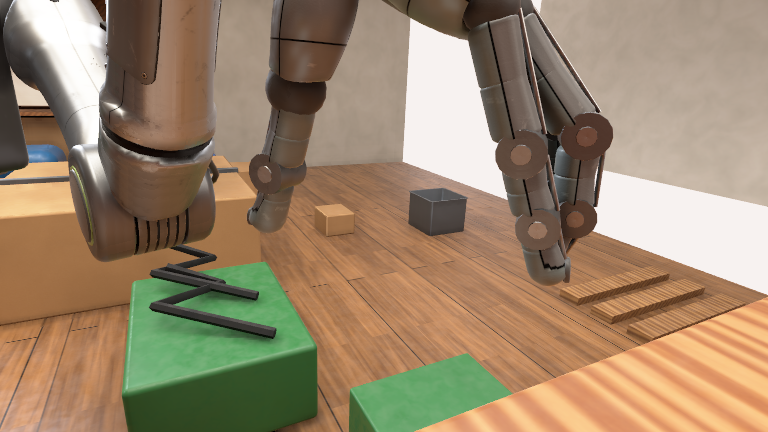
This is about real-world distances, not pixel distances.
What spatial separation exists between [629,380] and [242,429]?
4.375 ft

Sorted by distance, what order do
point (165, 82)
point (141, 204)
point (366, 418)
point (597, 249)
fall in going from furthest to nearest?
point (597, 249), point (366, 418), point (141, 204), point (165, 82)

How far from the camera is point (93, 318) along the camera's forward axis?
218.4 centimetres

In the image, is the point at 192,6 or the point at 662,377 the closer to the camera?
the point at 192,6

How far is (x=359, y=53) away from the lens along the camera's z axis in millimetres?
5962

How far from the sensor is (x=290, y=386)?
150.4 centimetres

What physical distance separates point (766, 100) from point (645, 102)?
4.587 ft

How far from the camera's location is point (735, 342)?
610 millimetres

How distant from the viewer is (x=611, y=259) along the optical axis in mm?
3229

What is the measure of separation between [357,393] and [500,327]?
3.784 ft

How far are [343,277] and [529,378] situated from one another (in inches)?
50.81

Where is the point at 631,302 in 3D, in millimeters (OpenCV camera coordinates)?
(1428, 499, 2480)

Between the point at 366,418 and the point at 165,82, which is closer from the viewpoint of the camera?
the point at 165,82

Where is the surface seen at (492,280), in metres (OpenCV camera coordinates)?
(0.707, 0.420, 2.799)

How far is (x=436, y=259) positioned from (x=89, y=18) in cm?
271.4

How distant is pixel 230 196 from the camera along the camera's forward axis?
2437 millimetres

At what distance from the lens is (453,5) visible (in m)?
0.148

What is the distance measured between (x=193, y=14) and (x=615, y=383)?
0.567 metres

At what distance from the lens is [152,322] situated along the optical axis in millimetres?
1599

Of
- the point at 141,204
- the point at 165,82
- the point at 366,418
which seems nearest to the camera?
the point at 165,82

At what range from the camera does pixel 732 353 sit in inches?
22.99

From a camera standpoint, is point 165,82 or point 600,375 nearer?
point 165,82

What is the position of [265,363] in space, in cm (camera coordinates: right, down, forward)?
(-39.5, 49.1, 143.2)
